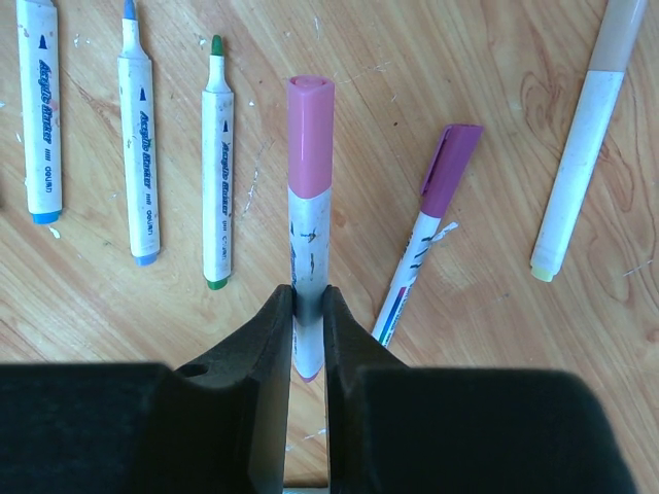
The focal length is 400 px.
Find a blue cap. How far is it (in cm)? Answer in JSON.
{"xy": [42, 218], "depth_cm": 18.2}
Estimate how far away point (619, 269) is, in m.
0.198
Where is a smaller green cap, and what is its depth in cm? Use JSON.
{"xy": [213, 285], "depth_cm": 19.4}
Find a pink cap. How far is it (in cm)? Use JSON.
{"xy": [310, 92], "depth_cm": 9.5}
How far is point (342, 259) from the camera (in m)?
0.199
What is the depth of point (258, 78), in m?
0.164
